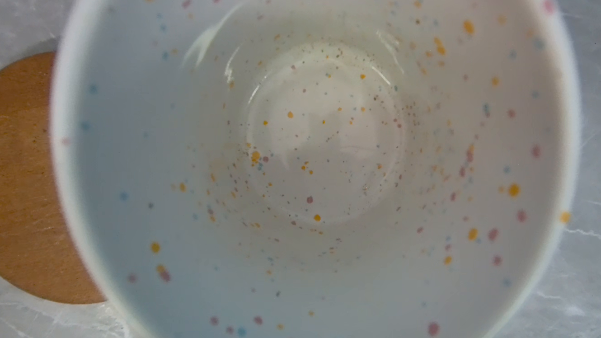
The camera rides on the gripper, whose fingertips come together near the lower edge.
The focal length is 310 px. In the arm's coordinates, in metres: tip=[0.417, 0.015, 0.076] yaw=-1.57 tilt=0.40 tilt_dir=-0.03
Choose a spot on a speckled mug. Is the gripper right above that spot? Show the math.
Speckled mug: pixel (315, 203)
Where the gripper would land: (328, 254)
Error right in the picture ≈ -0.006 m
Error up in the picture ≈ 0.029 m
Picture right, in the arm's axes = (cos(yaw), sin(yaw)) = (cos(-1.57), sin(-1.57)) = (0.001, -1.000)
Picture up, in the arm's axes = (-sin(yaw), cos(yaw)) = (1.000, 0.001)
Move = error right × picture right + error up × picture up = -0.006 × (0.001, -1.000) + 0.029 × (1.000, 0.001) = (0.029, 0.006) m
New position = tip + move = (0.417, 0.015) + (0.029, 0.006) = (0.446, 0.021) m
Length of the move = √(0.029² + 0.006²) = 0.030 m
Lined up (within 0.02 m)? 0.030 ≥ 0.02, so no
